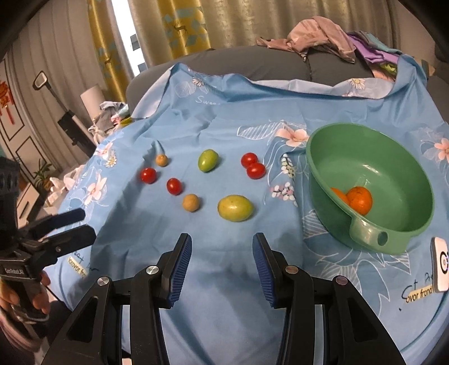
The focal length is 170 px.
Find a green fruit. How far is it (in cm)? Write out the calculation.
Pixel: (234, 208)
Endpoints: (217, 208), (253, 208)
Apparent span = 253 - 217 = 36 px
True span: about 4.6 cm
Depth = focal length * true span / apparent span = 170 * 4.6 / 36 = 21.7 cm
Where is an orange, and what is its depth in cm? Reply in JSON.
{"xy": [359, 196], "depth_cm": 17.4}
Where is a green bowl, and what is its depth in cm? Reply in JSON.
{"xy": [346, 156], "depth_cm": 23.7}
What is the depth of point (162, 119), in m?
0.52
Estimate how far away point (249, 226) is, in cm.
21.8
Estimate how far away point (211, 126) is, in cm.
40.5
